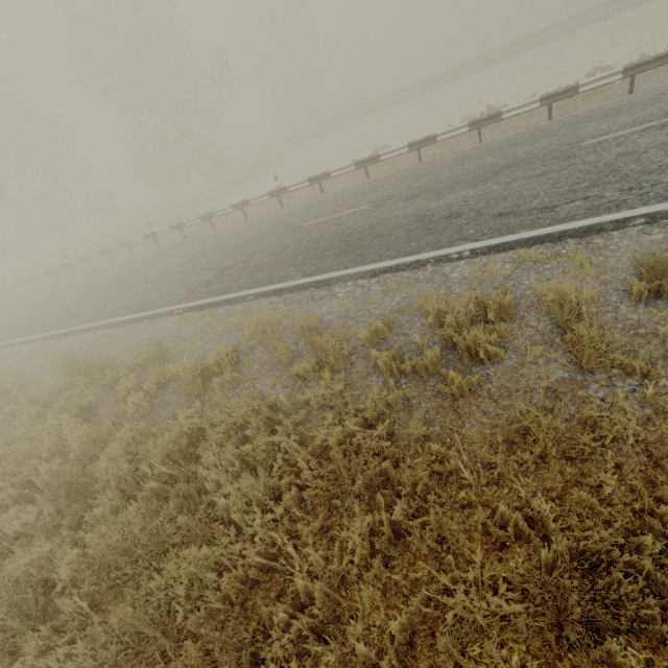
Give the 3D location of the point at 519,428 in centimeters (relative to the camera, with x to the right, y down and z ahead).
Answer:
(192, 98, 345)

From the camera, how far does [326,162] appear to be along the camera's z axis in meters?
24.5

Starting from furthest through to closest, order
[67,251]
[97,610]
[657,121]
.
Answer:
1. [67,251]
2. [657,121]
3. [97,610]

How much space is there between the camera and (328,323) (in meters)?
6.18

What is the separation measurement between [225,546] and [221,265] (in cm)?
860

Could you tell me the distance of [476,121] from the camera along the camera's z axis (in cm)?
1074

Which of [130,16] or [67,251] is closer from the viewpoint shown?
[130,16]

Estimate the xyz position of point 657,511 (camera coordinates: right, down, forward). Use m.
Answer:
(2.43, 1.34, 2.51)

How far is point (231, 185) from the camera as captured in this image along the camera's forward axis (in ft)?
101

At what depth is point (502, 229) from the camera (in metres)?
6.17

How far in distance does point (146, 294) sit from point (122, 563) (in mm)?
9518

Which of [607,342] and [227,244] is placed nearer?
[607,342]

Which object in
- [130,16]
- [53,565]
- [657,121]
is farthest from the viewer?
[130,16]

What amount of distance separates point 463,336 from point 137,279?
13.4 metres

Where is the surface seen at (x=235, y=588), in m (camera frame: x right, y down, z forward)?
(-0.93, 2.40, 3.16)

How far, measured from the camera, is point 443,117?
2195 cm

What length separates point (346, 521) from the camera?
130 inches

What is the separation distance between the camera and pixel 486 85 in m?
27.3

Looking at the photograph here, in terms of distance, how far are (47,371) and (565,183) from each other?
13.8 metres

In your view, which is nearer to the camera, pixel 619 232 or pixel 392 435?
pixel 392 435

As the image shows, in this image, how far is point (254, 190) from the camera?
84.1 ft

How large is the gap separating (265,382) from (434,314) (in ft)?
9.39

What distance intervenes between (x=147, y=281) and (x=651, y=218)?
45.6 feet
